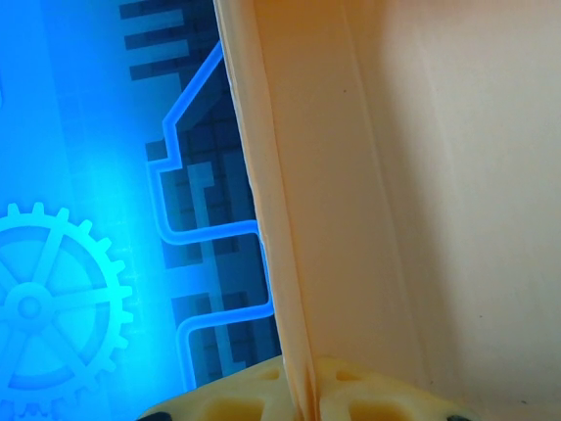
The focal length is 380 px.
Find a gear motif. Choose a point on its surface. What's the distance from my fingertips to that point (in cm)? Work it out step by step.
Where the fingertips would meet: at (309, 374), depth ≈ 9.3 cm
Gear motif: at (55, 338), depth ≈ 52.2 cm
Ahead = object depth − fingertip depth = 52.2 − 9.3 = 42.9 cm
Right of the fingertips ≈ -34.6 cm
Down from the fingertips ≈ 10.9 cm
Straight-line distance = √(ahead² + right² + down²) = √(42.9² + (-34.6)² + 10.9²) = 56.2 cm
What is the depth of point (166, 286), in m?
0.519
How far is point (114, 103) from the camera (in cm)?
52.1
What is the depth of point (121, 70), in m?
0.521
